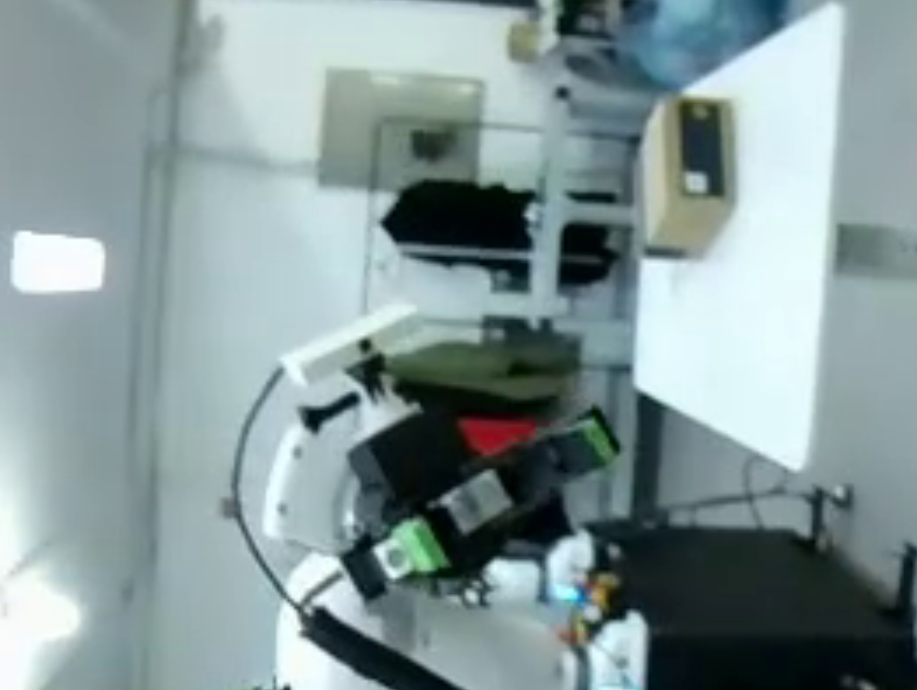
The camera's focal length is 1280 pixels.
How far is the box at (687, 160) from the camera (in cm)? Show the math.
Real span ≈ 23.4 cm
Edges: (687, 99), (687, 253)
Span in pixels = 253 - 99 = 154 px
Depth = focal length × real span / span in pixels = 1280 × 23.4 / 154 = 194.5 cm
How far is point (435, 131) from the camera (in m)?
4.788
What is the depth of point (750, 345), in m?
1.709
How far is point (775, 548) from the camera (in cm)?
334.2
